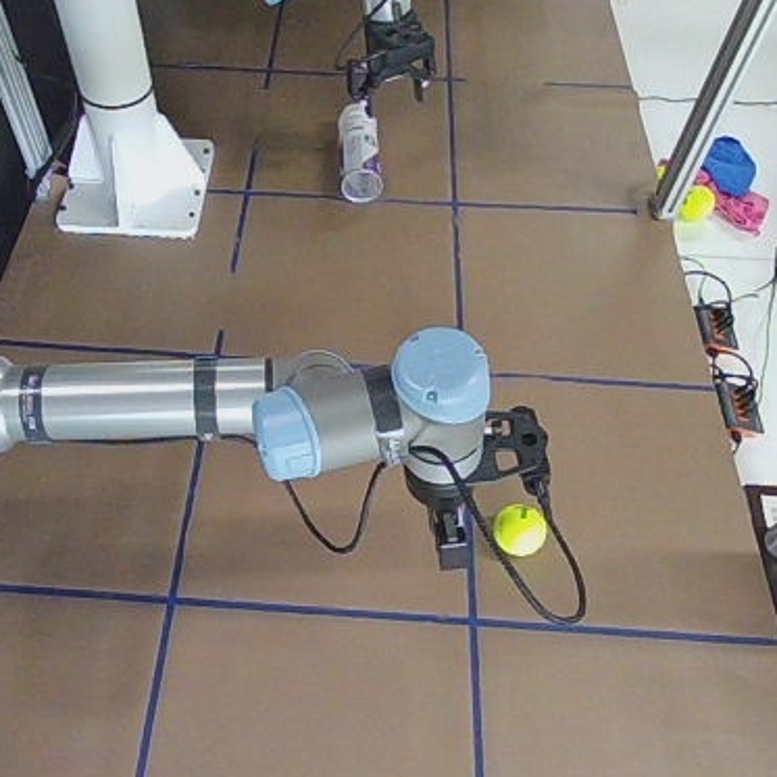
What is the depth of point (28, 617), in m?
1.007
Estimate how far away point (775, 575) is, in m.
1.056
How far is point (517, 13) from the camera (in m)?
1.861
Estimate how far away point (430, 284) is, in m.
1.348
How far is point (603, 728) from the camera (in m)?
0.931
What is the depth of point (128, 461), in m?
1.144
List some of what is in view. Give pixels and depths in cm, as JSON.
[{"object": "yellow tennis ball by post", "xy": [698, 201], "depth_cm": 155.2}, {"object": "pink cloth", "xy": [748, 211], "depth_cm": 157.1}, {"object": "orange black power strip", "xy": [738, 396], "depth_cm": 128.6}, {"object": "blue cloth", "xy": [730, 165], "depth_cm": 165.8}]
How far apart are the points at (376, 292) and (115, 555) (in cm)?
61.4
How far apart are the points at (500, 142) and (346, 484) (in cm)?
85.3
